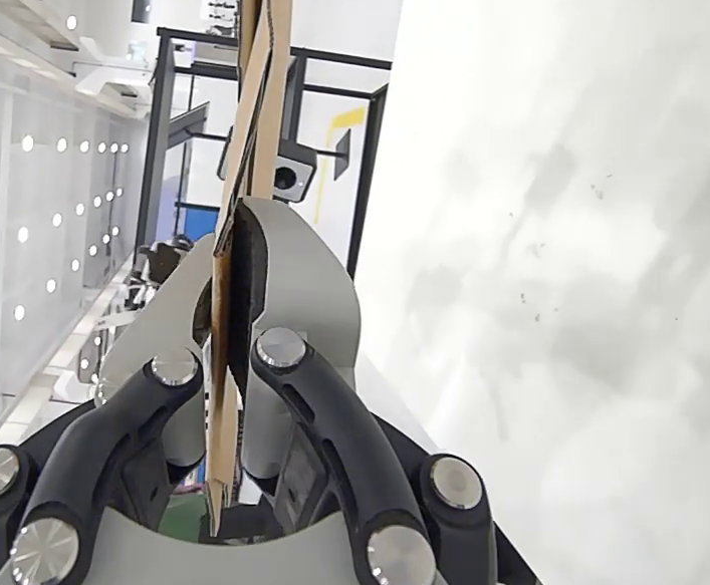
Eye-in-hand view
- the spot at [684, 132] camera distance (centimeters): 27.1
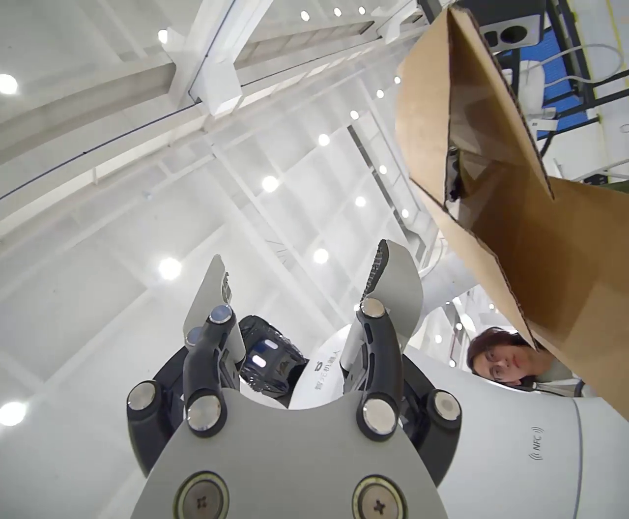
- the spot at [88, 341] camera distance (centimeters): 308.1
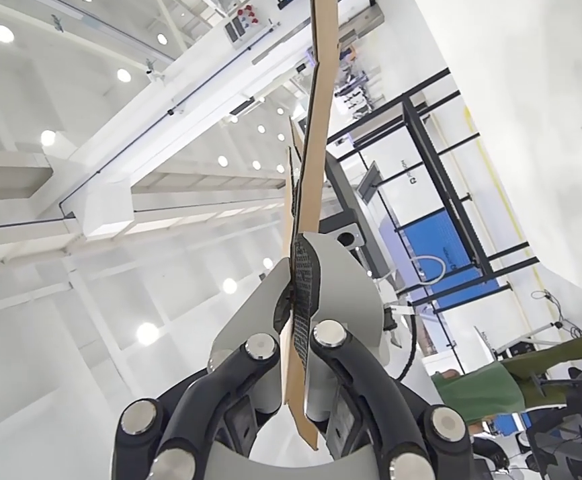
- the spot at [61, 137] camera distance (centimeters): 362.9
